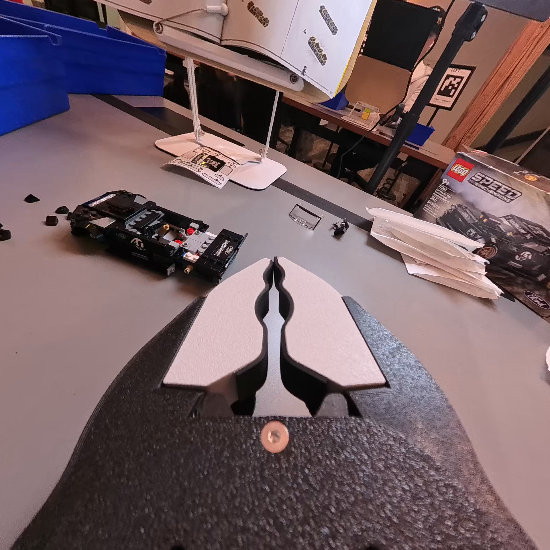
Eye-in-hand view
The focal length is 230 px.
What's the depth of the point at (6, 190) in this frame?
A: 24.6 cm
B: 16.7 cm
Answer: A
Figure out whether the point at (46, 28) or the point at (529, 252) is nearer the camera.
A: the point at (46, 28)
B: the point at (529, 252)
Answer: B
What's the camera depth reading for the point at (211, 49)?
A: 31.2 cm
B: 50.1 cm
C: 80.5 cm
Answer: A
